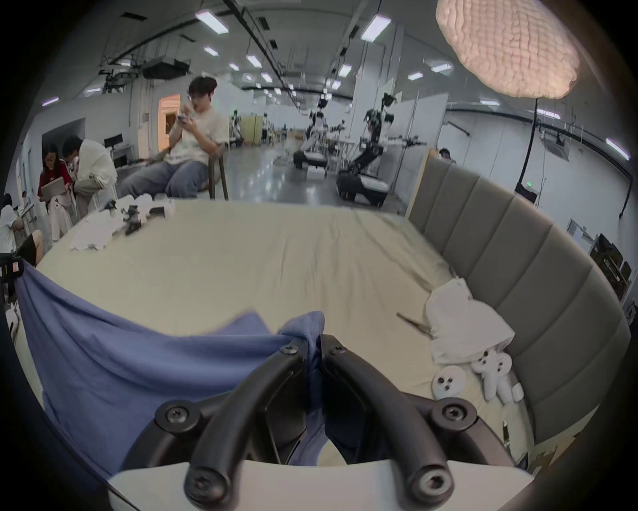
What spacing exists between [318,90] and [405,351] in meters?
7.874

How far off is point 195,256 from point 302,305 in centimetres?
33.7

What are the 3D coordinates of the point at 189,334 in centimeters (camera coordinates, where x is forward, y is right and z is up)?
(28.8, -25.1, -15.2)

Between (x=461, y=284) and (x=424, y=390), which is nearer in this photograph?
(x=424, y=390)

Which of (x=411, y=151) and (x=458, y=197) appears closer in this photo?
(x=458, y=197)

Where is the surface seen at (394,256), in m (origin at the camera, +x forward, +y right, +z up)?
(0.602, 0.252, -0.001)

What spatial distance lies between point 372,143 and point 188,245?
2.393 meters

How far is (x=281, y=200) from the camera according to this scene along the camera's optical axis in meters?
2.202

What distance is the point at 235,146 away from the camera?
5803 mm

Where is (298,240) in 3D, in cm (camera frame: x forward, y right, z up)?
(60.1, -6.7, 5.0)

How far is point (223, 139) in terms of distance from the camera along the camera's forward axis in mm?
1138

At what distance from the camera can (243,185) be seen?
256.8 centimetres

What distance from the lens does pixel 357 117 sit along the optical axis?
4.441 metres

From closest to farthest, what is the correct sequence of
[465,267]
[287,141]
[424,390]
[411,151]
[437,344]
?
[424,390] < [437,344] < [465,267] < [411,151] < [287,141]

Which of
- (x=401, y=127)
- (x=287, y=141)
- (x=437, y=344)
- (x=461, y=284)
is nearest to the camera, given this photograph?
(x=437, y=344)

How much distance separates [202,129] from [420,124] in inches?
110.30

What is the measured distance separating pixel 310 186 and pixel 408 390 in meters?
2.827

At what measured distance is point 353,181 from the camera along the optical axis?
2243mm

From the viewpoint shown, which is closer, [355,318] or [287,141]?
[355,318]

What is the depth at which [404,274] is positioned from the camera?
1.754 feet

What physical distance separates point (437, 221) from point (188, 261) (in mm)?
898

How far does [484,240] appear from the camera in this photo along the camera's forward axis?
1.462 ft

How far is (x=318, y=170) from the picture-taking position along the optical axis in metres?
3.056
